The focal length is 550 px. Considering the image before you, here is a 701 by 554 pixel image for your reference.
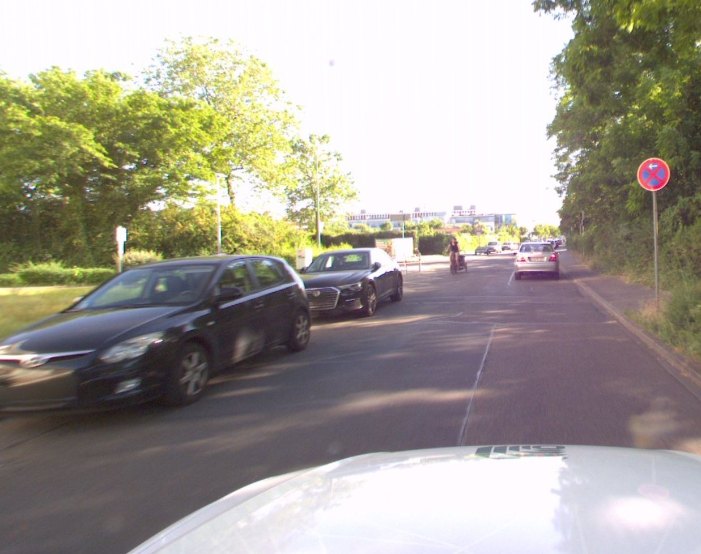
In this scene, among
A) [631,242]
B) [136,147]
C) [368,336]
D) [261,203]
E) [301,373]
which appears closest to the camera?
[301,373]

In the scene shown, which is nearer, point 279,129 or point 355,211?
point 279,129

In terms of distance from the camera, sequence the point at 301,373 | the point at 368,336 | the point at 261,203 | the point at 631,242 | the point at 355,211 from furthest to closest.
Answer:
the point at 355,211 → the point at 261,203 → the point at 631,242 → the point at 368,336 → the point at 301,373

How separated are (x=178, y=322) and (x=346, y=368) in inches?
77.0

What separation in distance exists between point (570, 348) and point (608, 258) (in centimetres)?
1533

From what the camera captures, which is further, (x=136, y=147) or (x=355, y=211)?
(x=355, y=211)

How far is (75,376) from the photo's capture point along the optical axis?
5.77 metres

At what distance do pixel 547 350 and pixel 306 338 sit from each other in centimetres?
366

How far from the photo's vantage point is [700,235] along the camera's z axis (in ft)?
40.4

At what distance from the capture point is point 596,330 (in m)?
8.36

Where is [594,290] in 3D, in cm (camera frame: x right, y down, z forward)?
(678, 44, 1437)

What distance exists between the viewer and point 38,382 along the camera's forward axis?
19.1 ft

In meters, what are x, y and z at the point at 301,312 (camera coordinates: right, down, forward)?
(-0.62, 0.52, 8.84)

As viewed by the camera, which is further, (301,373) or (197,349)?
(301,373)

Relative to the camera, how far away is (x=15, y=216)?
4097 cm

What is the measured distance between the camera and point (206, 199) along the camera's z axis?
35349mm

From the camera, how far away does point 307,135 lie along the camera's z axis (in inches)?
1951

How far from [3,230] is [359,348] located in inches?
1549

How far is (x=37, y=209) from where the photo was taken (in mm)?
37992

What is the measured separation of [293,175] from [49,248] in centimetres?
1438

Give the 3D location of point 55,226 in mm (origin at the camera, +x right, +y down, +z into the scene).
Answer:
(-17041, -3277, 40394)

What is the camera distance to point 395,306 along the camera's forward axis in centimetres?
1356

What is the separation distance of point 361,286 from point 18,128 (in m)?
24.4
